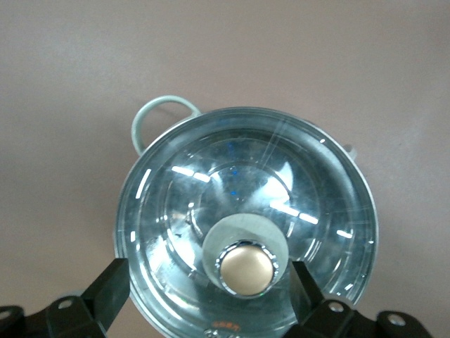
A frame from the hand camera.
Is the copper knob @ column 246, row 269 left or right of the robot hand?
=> Looks like right.
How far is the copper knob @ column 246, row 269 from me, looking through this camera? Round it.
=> Roughly 0.19 meters from the viewpoint.
